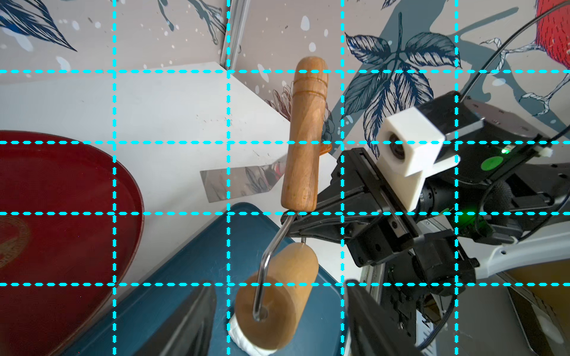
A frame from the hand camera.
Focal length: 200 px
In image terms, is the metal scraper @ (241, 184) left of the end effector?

Yes

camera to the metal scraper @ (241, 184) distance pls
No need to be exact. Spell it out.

Forty-three centimetres

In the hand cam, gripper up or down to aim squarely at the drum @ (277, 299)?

Down

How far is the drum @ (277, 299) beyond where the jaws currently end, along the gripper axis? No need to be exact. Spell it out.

One centimetre

